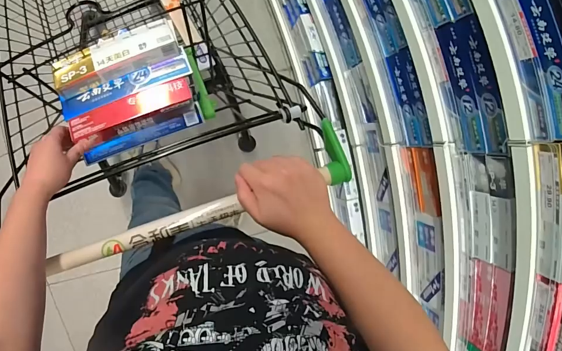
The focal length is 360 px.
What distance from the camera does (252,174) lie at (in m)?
0.458

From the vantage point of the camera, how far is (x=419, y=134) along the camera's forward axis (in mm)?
784

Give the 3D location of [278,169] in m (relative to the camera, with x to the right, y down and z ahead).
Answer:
(-0.003, -0.007, 0.444)

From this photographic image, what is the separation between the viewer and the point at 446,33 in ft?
1.940

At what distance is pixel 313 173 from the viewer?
1.524 feet

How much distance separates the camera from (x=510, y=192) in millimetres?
528

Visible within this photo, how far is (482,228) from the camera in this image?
0.615m

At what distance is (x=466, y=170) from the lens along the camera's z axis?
25.17 inches

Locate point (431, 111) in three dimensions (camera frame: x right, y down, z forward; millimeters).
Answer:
(309, -137, 680)

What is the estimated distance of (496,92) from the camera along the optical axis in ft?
1.669

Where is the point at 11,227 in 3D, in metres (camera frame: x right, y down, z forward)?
(-0.317, 0.052, 0.340)

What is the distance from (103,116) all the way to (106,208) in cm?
77.8

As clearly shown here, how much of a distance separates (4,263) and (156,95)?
33.6cm

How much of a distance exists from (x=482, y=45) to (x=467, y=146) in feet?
0.657

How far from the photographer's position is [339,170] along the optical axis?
49.5 centimetres
